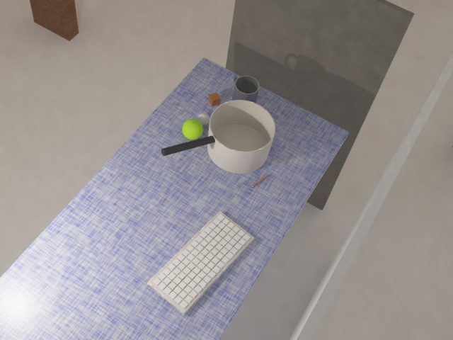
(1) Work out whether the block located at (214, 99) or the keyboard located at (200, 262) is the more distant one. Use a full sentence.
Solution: Between the block located at (214, 99) and the keyboard located at (200, 262), the one lying at greater depth is the block.
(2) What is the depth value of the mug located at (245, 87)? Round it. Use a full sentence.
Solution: The distance from the camera to the mug located at (245, 87) is 6 feet.
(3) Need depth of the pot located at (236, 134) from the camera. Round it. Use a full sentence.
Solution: From the lens, the pot located at (236, 134) is about 6 feet away.
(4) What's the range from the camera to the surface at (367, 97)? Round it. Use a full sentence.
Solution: The surface at (367, 97) lies at roughly 7 feet from the camera.
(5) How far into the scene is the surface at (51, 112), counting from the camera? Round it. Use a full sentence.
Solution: The z-distance from the camera to the surface at (51, 112) is 9 feet.
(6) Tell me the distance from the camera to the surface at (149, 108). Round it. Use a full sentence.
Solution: Looking through the camera, the surface at (149, 108) is about 10 feet away.
